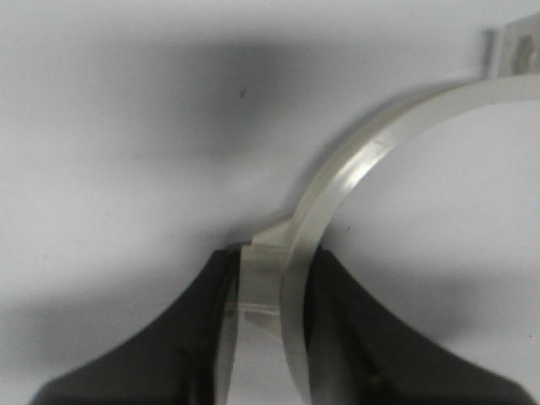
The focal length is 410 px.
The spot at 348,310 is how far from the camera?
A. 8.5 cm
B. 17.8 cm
A.
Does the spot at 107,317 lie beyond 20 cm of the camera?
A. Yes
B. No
B.
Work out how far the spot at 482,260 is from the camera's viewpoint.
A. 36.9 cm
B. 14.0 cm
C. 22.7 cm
B.
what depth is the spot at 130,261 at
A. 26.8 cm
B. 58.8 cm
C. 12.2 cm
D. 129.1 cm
C.
